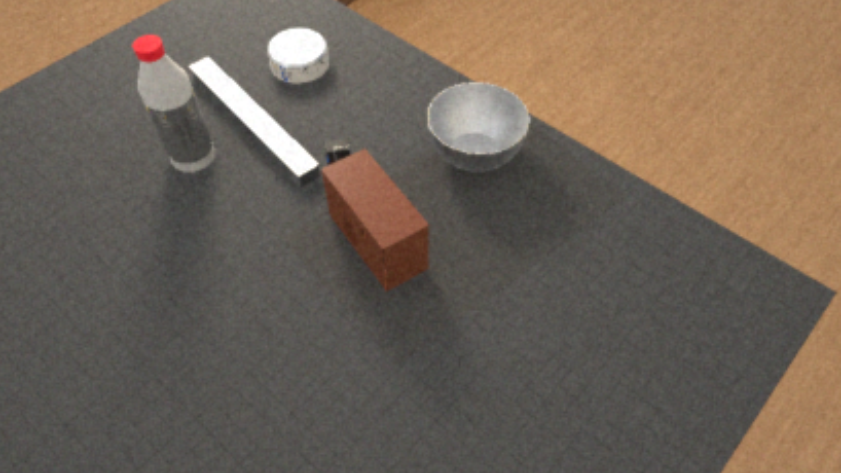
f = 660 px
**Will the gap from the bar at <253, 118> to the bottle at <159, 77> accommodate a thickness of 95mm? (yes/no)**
No

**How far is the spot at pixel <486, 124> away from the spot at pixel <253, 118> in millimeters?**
Around 308mm

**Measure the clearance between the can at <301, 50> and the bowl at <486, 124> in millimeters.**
Around 198mm

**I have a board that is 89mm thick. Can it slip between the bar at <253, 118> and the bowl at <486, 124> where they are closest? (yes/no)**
Yes

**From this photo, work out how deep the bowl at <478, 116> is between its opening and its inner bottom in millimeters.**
Around 60mm

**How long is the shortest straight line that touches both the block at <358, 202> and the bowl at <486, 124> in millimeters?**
Around 90mm

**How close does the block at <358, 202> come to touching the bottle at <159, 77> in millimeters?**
Around 183mm

